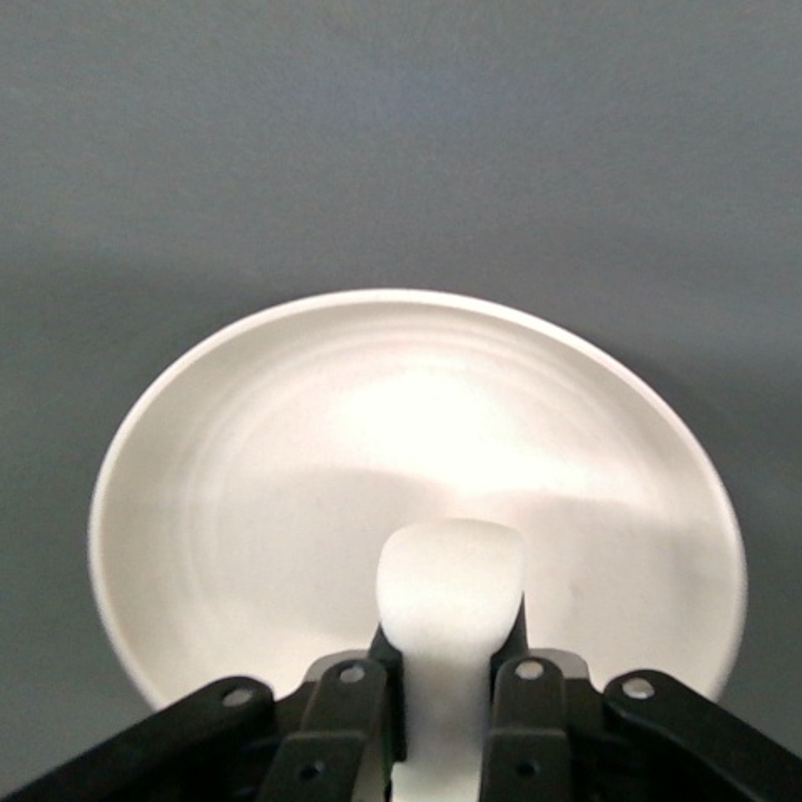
Measured only along the gripper's pointing direction, how far away from the fingertips is the plate located at column 261, row 485? In centimeters, please. Round it. Return JSON.
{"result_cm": 4}
In this wrist-cam shot, is the plate located at column 261, row 485 on the left or the right side of the fingers? Return JSON.
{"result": "left"}
In the picture from the camera on the wrist, what's the up/down difference between the plate located at column 261, row 485 and the gripper's direction line? In centimeters, please. Round it. Return JSON. Count down as positive.
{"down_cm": -3}
Please report the distance between the fingertips and the white spatula located at column 448, row 610. In centimeters, please. Round it. Return JSON.
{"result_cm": 4}
